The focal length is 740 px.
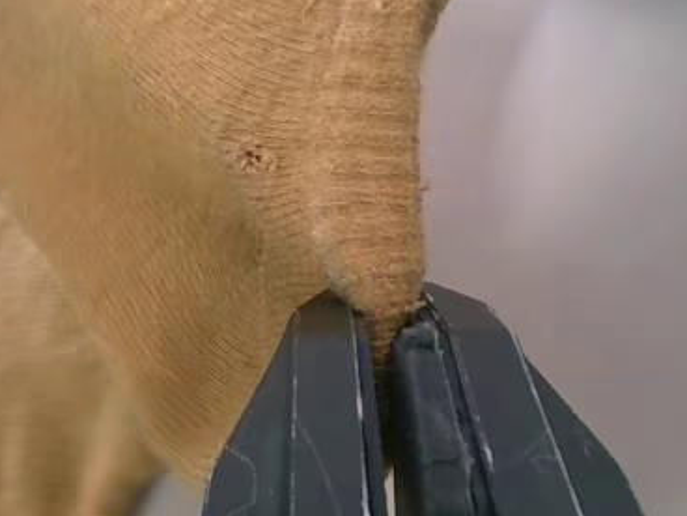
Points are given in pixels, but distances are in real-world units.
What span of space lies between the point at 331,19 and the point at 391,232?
0.116 ft

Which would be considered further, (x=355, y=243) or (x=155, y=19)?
(x=155, y=19)

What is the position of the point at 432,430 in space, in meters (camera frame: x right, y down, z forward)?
(0.008, 0.016, 0.068)

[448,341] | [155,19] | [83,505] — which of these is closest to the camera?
[448,341]

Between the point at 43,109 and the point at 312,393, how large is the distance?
0.314 ft

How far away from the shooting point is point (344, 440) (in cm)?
6.5

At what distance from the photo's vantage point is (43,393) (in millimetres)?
188

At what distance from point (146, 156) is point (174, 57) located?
1.7 centimetres

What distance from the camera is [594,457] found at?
6.5 cm

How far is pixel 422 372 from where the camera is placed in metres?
0.07

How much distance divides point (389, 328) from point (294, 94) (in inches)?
1.54

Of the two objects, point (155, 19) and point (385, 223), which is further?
point (155, 19)

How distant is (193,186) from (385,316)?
0.154ft

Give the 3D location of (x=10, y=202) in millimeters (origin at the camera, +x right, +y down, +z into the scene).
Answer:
(-66, -11, 143)

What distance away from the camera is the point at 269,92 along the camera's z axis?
10.6 centimetres

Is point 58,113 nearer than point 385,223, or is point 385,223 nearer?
point 385,223

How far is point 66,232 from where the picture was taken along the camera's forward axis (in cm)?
13.4

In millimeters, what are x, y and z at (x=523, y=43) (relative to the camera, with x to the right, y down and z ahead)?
(38, -45, 154)

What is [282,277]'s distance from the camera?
10.2 centimetres

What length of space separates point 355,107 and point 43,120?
0.07 metres

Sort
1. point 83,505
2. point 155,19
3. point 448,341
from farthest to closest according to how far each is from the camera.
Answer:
point 83,505
point 155,19
point 448,341

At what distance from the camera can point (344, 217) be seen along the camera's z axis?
0.09 m

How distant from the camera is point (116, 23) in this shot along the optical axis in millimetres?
127
